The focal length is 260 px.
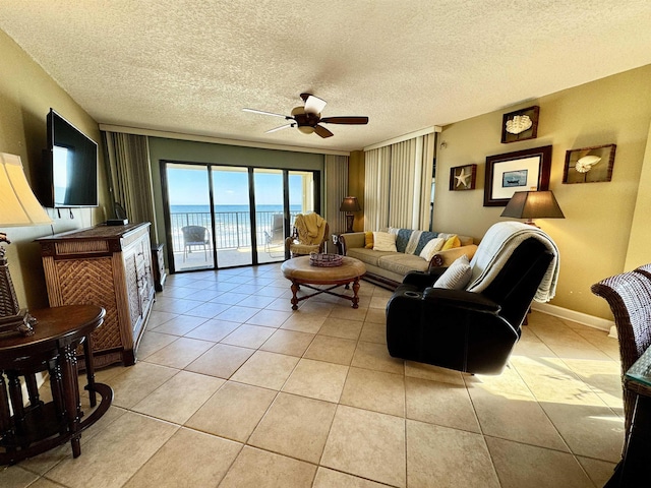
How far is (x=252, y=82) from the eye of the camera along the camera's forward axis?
258cm

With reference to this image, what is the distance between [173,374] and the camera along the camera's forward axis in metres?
1.92

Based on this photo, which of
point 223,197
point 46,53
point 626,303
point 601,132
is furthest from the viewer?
point 223,197

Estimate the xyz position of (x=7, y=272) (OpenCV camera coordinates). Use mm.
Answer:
(-1527, 139, 1237)

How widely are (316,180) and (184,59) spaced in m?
3.89

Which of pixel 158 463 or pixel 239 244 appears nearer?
pixel 158 463

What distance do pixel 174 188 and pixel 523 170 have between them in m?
5.37

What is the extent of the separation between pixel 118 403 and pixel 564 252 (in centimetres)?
426

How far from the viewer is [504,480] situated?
1172 mm

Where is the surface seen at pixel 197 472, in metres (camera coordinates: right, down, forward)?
(-0.60, 1.07, 1.21)

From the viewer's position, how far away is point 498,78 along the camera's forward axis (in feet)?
8.24

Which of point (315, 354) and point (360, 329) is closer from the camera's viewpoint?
point (315, 354)

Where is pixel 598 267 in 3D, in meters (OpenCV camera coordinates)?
(2.80, 0.25, 2.64)

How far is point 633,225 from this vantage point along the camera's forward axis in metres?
2.37

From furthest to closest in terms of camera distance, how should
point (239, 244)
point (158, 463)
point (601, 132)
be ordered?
point (239, 244) → point (601, 132) → point (158, 463)

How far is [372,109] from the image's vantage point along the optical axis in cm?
334

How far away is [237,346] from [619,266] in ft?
12.2

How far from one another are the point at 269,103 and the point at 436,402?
134 inches

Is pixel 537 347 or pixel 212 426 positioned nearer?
pixel 212 426

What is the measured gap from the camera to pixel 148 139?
4.28 meters

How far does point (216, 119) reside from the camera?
369 cm

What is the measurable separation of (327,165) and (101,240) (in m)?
4.63

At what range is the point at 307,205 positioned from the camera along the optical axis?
6227 mm
